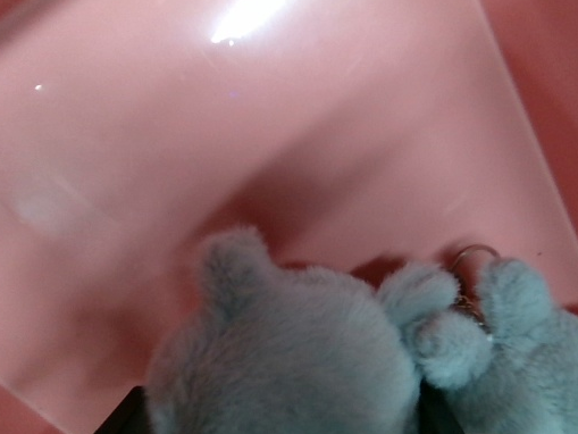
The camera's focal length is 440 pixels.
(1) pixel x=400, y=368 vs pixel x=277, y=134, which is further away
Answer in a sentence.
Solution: Of pixel x=400, y=368 and pixel x=277, y=134, the camera is farther from pixel x=277, y=134.
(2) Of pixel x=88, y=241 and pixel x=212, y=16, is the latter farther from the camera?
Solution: no
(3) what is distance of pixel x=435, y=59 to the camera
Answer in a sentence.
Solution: Pixel x=435, y=59 is at a depth of 14.4 centimeters.
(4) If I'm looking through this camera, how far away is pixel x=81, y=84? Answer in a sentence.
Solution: In this image, the depth of pixel x=81, y=84 is roughly 13.8 centimeters.
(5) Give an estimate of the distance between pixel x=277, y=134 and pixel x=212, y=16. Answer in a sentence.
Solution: As the crow flies, pixel x=277, y=134 to pixel x=212, y=16 is 4.0 centimeters.
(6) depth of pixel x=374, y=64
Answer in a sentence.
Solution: Seen from the camera, pixel x=374, y=64 lies at a depth of 14.3 centimeters.
